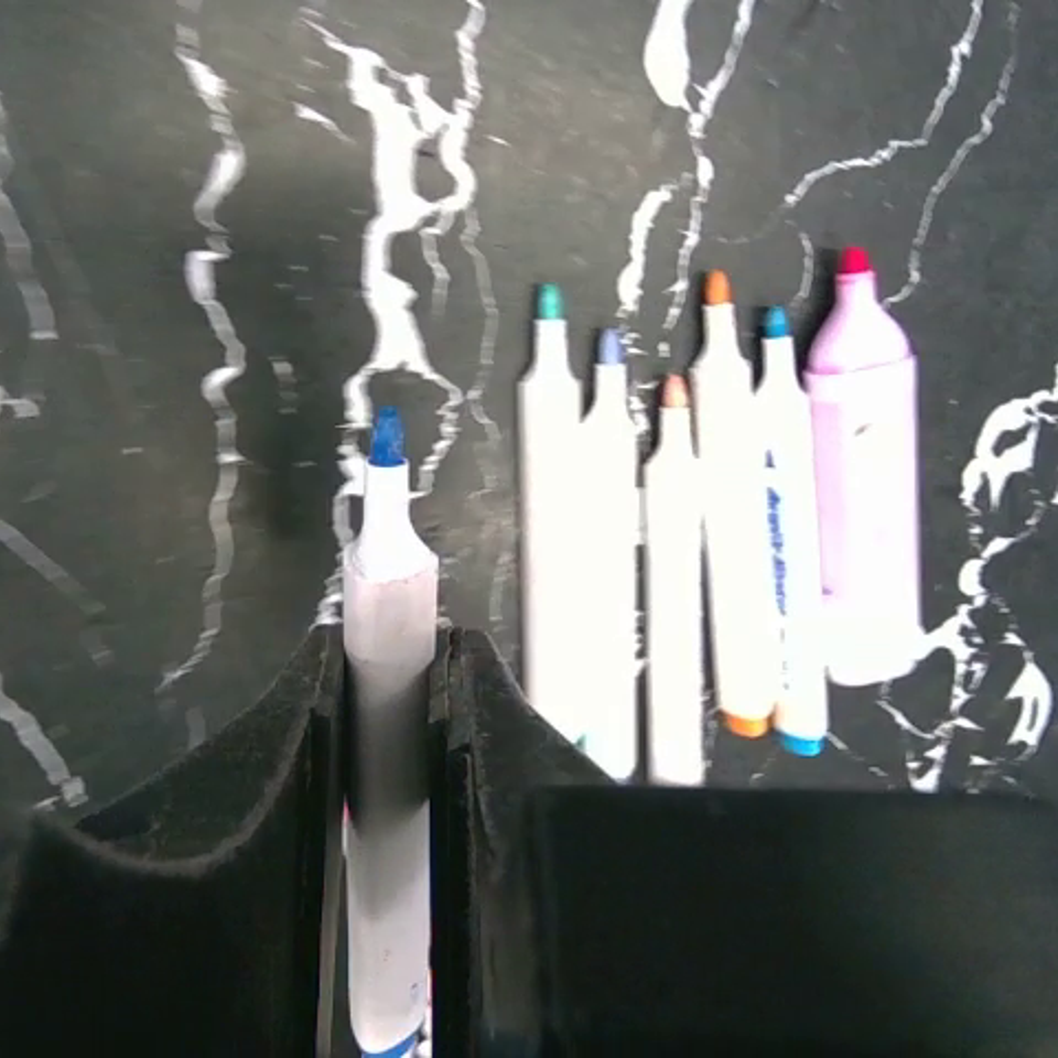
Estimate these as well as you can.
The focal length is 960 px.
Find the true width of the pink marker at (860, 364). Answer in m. 0.023 m, roughly.
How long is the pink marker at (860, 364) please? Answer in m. I'd say 0.103 m.
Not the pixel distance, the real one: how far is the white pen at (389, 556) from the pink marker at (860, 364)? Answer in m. About 0.131 m apart.
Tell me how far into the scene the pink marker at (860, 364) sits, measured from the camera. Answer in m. Looks like 0.206 m.
